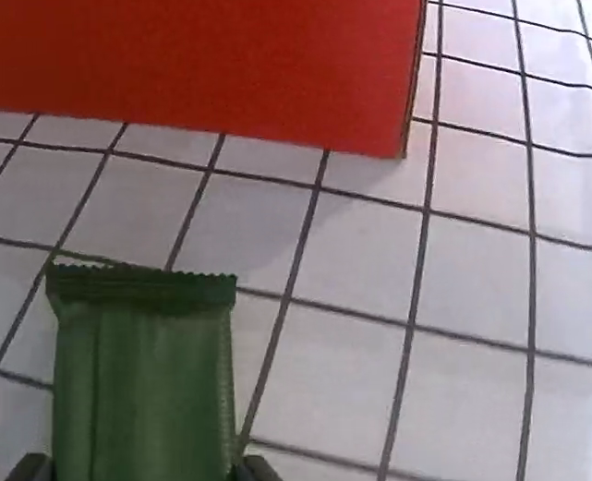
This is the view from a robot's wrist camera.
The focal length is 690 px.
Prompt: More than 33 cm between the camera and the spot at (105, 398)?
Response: no

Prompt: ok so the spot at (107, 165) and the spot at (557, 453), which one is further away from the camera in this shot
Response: The farther one is the spot at (107, 165).

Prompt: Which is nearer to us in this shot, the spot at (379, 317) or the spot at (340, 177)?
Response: That would be the spot at (379, 317).

